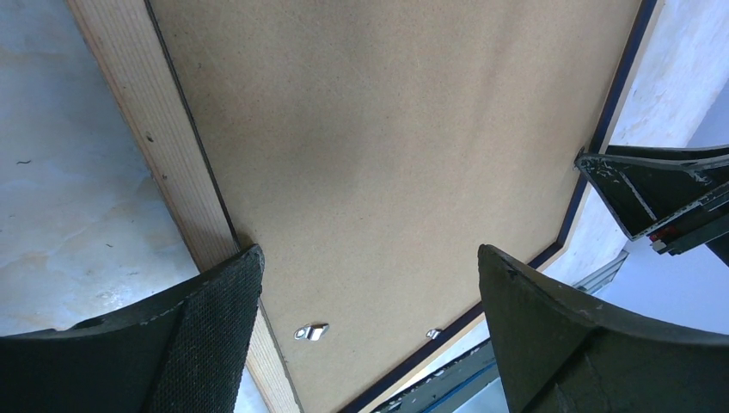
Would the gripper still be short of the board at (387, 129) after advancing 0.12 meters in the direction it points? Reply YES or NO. NO.
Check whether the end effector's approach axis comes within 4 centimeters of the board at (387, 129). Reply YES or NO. YES.
